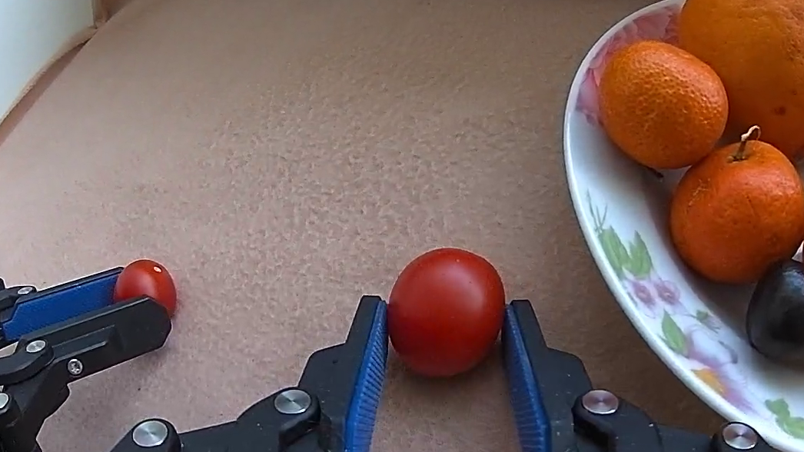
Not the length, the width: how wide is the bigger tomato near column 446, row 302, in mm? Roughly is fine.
29

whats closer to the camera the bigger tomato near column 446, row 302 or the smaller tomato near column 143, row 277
bigger tomato

